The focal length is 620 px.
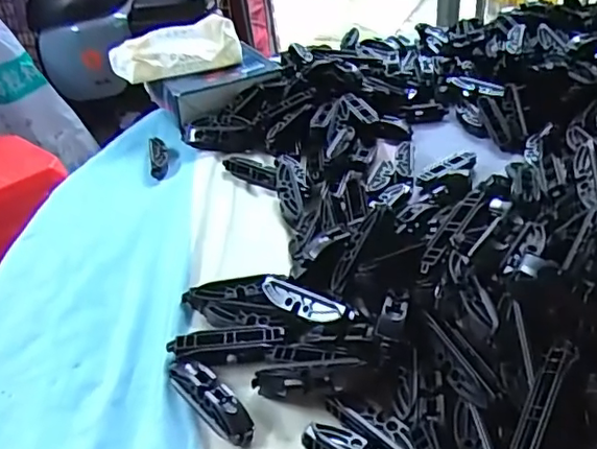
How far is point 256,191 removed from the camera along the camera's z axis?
0.624 meters

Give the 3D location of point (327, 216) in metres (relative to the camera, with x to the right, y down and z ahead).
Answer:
(0.025, -0.007, 0.533)

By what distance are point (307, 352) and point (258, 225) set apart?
0.185m

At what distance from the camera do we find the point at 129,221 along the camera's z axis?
1.945ft

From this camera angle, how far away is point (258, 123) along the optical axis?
0.684m

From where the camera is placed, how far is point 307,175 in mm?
609

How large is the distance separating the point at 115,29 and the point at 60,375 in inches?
83.24

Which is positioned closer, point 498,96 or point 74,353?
point 74,353

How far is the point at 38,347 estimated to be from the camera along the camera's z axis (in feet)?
1.491

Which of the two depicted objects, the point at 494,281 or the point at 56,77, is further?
the point at 56,77

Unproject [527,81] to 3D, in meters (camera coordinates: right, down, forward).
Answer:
(0.259, -0.161, 0.700)

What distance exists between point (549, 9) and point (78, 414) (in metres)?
0.727

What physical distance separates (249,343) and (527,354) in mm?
179

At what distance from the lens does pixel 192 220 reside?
570 millimetres

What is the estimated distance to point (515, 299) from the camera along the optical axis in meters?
0.366

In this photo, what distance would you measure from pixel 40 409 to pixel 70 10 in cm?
225.6

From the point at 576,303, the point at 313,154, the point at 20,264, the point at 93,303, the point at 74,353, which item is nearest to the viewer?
the point at 576,303

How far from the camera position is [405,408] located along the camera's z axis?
369 millimetres

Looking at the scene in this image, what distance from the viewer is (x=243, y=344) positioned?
1.383 ft

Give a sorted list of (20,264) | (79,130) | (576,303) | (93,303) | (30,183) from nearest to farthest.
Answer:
(576,303) < (93,303) < (20,264) < (30,183) < (79,130)

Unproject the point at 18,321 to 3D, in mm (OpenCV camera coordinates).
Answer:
(-221, 76, 485)

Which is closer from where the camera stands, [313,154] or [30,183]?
[313,154]

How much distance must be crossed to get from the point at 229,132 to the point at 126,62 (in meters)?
0.191
